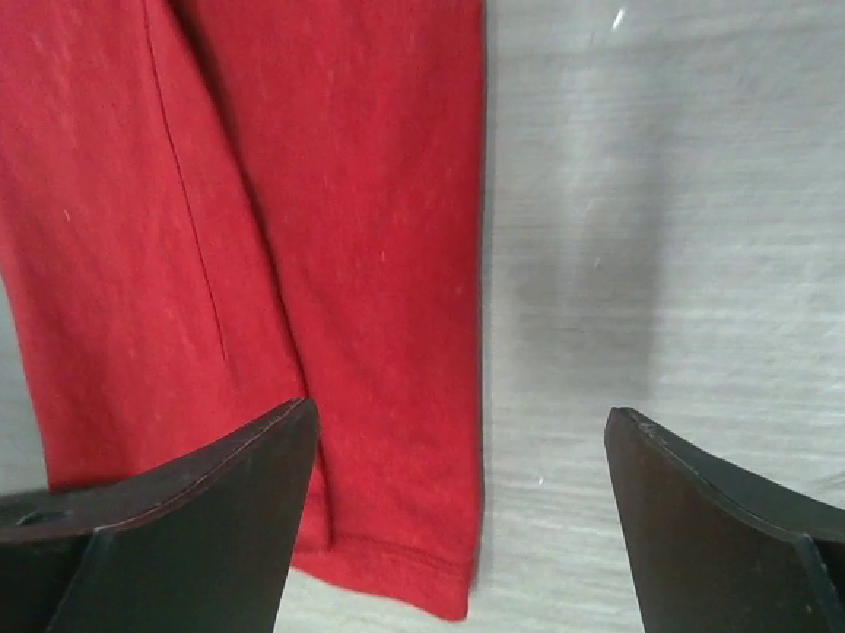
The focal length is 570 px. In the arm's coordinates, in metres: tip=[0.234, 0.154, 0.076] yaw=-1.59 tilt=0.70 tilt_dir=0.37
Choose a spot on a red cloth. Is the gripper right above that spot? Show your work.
Red cloth: at (241, 181)
Spot straight below the gripper: (513, 360)
Error right in the image ≈ -0.103 m
Error up in the image ≈ 0.062 m
Image right, in the arm's axes = (cos(yaw), sin(yaw)) = (cos(-1.59), sin(-1.59)) = (-0.019, -1.000)
Image up, in the arm's axes = (-sin(yaw), cos(yaw)) = (1.000, -0.019)
Move = error right × image right + error up × image up = -0.103 × (-0.019, -1.000) + 0.062 × (1.000, -0.019) = (0.064, 0.102) m
New position = tip + move = (0.234, 0.154) + (0.064, 0.102) = (0.298, 0.256) m
Length of the move = √(0.064² + 0.102²) = 0.120 m
Lined up (within 0.02 m)? 0.120 ≥ 0.02, so no
